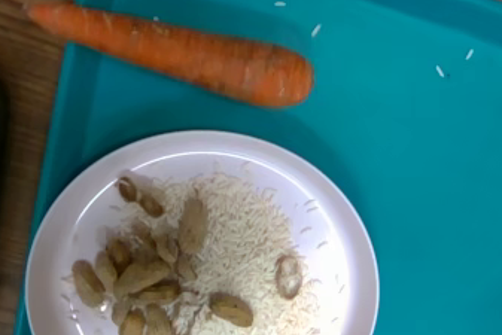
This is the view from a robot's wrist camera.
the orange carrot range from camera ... 8.6 inches
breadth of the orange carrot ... 0.8 inches
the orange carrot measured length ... 4.7 inches
